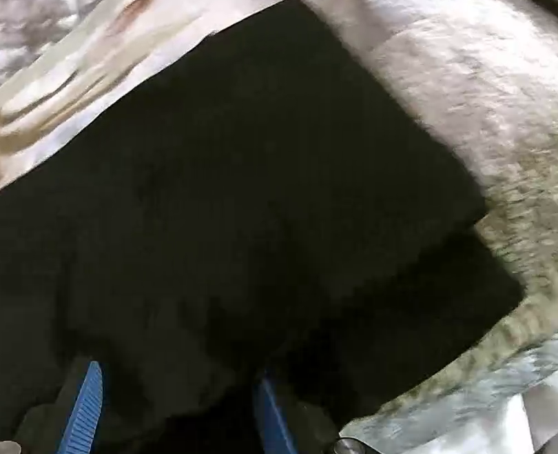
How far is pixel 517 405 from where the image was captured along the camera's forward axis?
0.106m

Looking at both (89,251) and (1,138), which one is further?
(1,138)

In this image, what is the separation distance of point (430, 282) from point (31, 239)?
16.8cm

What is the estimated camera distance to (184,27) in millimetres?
266

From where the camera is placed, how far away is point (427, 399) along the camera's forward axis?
0.354 feet

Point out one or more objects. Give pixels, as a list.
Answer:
- pants (210, 212)

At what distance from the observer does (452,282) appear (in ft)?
0.350

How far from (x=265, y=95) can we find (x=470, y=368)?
0.116 metres

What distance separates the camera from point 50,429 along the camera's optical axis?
6.9 centimetres

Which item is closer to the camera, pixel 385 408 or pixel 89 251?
pixel 385 408

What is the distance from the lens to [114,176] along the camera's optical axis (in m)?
0.175

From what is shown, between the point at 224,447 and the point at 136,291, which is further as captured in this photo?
the point at 136,291

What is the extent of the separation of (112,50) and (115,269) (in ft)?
0.770

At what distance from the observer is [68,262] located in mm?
158

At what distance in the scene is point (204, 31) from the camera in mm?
251

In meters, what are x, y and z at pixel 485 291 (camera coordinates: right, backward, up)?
(0.059, -0.108, -0.016)

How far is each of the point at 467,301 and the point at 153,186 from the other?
0.120m

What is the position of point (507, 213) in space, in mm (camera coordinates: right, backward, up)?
(73, -120, 5)
